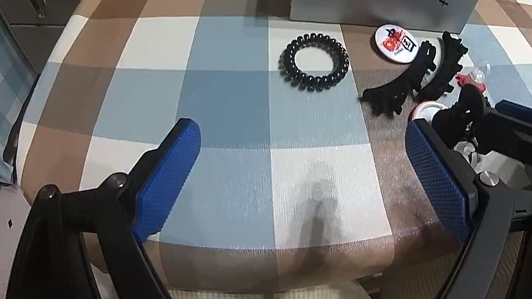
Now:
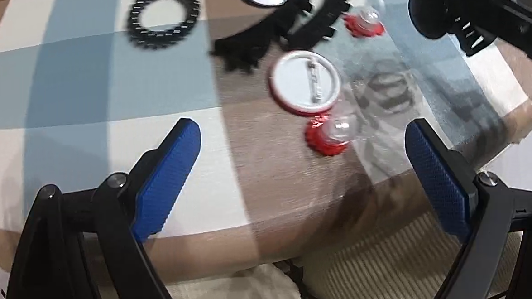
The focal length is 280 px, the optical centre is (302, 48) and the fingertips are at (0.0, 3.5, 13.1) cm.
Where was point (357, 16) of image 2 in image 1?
[467, 75]
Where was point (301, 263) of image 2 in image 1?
[385, 283]
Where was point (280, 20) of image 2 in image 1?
[415, 77]
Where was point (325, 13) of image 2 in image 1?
[443, 72]
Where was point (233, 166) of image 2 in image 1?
[382, 191]
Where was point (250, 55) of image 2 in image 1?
[394, 104]
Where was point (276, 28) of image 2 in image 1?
[412, 83]
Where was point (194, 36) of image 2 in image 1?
[344, 83]
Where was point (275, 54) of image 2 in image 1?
[409, 103]
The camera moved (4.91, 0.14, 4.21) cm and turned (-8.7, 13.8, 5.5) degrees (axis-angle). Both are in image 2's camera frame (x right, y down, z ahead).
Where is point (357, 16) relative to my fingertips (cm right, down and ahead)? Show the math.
Match in image 1: (467, 75)
Lens distortion: too large to triangulate
Estimated depth ≈ 19.9 cm
Right of the camera = (x - centre x) × depth / focal length = (357 - 302) × 19.9 / 280 = 3.9 cm
Down from the camera = (y - centre y) × depth / focal length = (16 - 48) × 19.9 / 280 = -2.3 cm
From the fingertips = (right, down, depth) - fingertips = (3.9, -2.3, 19.9) - (0.0, 3.5, 13.1) = (3.9, -5.8, 6.8) cm
Between the fingers? no
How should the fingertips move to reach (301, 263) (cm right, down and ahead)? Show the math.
Match in image 1: (385, 283)
Lens distortion: too large to triangulate
Estimated depth ≈ 20.2 cm
Right of the camera ≈ -0.1 cm
Down from the camera ≈ 19.8 cm
From the fingertips = (right, down, depth) - fingertips = (-0.1, 19.8, 20.2) - (0.0, 3.5, 13.1) = (-0.1, 16.3, 7.1) cm
Between the fingers? no
